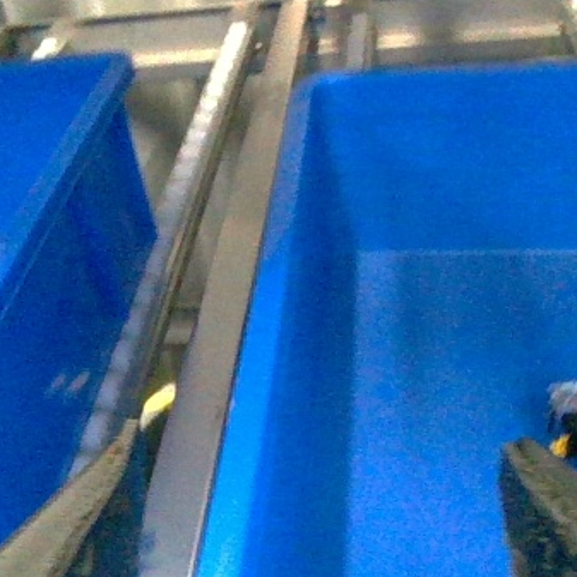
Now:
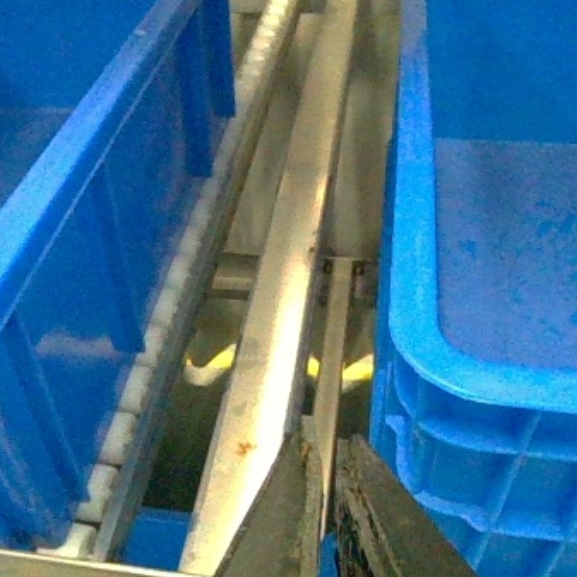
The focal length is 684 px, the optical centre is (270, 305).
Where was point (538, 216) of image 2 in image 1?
[458, 344]
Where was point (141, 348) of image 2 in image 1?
hidden
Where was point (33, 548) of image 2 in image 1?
out of view
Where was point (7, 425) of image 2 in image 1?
out of view
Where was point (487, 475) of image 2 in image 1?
out of view
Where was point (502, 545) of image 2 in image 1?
out of view
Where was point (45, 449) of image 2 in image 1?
out of view
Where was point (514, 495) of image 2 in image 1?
out of view
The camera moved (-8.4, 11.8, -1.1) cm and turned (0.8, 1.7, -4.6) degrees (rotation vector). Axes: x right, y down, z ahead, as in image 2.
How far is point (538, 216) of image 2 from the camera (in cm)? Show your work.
In image 1: (458, 344)
Lens distortion: small
With the camera's turn undone = (458, 344) rotated by (-0.8, -1.7, 4.6) degrees = (432, 367)
Disparity in y = 367 - 216 = 151 px
Pixels from centre = 367 - 305 = 62 px
Depth = (focal length * move down - pixels from centre * move ahead) / disparity = (684 * 11.8 - 62 * (-1.1)) / 151 = (8071.2 - (-68.2)) / 151 = 8139.4 / 151 = 53.9 cm
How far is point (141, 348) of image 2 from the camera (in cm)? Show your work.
In image 1: hidden, so can't triangulate
Estimated depth ~ 43.0 cm
